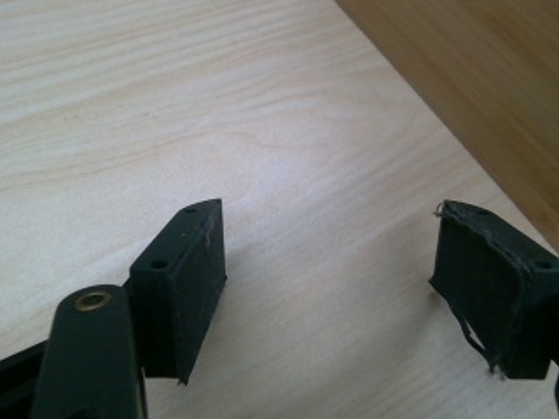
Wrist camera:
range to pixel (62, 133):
12.7 cm
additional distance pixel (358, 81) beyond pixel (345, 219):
2.7 cm
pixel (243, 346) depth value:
9.8 cm
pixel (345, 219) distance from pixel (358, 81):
5.9 cm
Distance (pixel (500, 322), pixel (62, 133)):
13.5 cm
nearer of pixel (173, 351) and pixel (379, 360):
pixel (173, 351)
